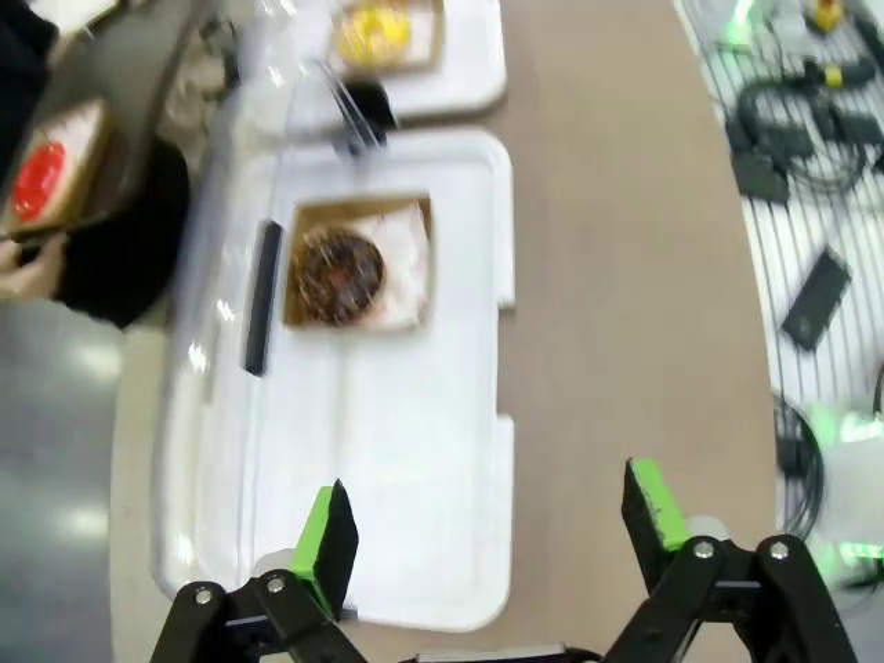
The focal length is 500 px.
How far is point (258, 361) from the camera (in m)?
0.272
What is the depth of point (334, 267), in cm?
46.2
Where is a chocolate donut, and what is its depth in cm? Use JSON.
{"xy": [339, 265], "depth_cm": 46.2}
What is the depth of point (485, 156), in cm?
47.5
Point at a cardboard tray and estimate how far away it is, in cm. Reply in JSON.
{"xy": [437, 26], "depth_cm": 53.6}
